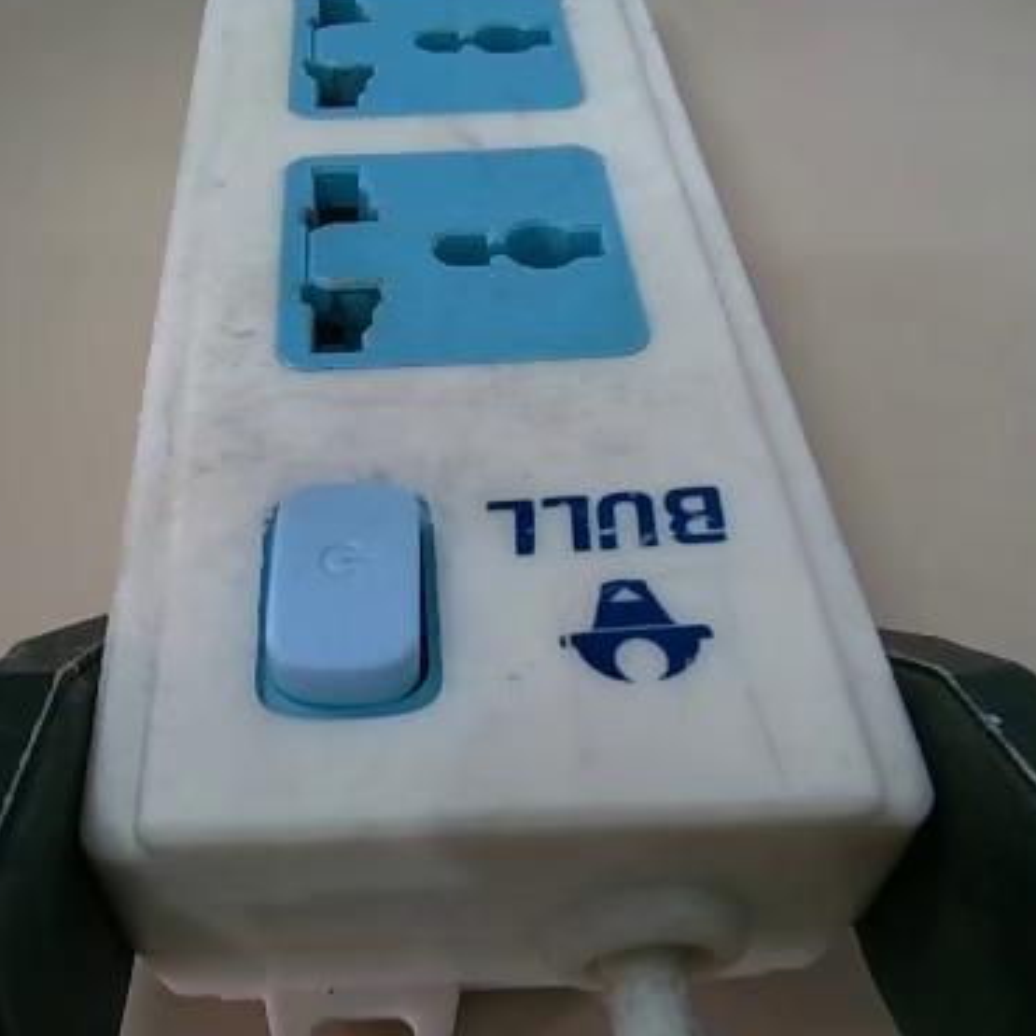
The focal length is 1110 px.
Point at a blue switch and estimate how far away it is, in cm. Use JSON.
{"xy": [343, 603], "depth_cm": 7.6}
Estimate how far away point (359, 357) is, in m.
0.095
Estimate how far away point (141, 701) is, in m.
0.075
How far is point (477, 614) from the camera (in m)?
0.078
